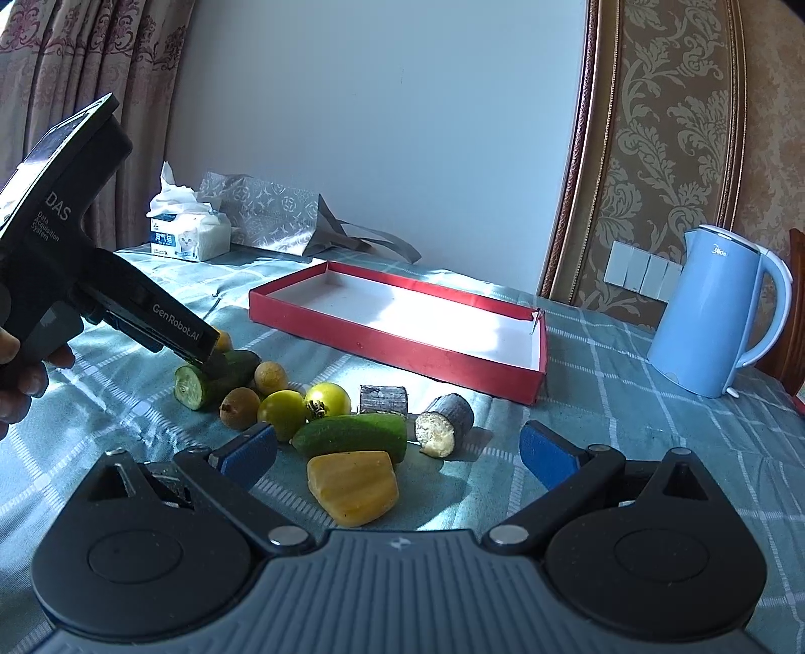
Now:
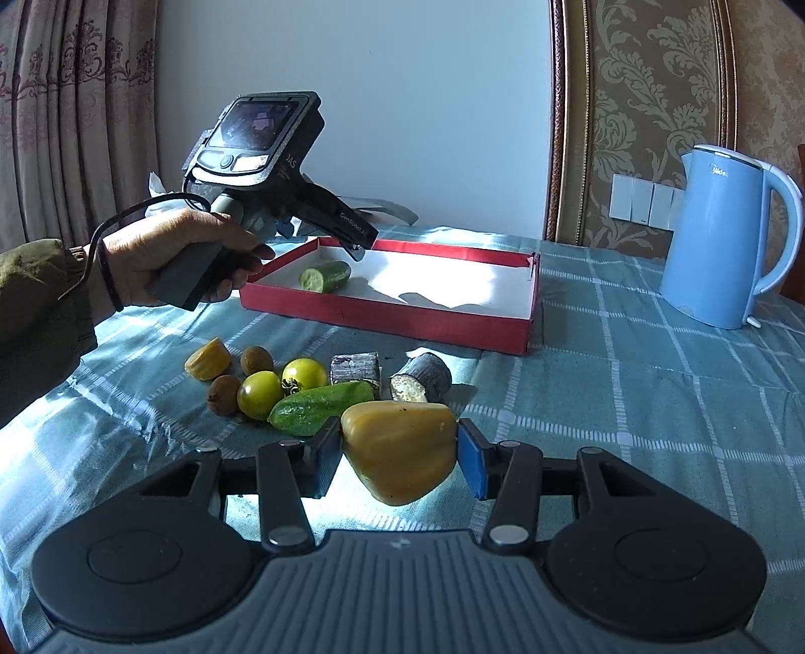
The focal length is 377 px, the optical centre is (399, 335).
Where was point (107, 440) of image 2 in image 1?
[101, 438]
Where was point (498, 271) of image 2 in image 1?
[503, 322]
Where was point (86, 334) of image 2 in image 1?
moved
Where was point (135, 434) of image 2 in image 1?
[133, 437]
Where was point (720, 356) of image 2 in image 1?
[702, 422]
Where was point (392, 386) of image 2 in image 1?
[417, 422]
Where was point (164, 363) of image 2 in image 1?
[166, 365]
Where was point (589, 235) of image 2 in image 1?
[582, 296]
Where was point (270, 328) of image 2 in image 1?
[281, 345]
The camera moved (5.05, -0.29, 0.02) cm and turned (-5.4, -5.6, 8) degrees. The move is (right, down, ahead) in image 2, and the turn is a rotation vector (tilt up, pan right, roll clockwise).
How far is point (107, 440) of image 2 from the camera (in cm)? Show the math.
In image 1: (101, 438)
Lens distortion: too large to triangulate
Depth by eye ≈ 21.9 cm
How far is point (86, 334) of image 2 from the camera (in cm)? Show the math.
In image 1: it moved, so can't triangulate
Depth by eye ≈ 19.2 cm
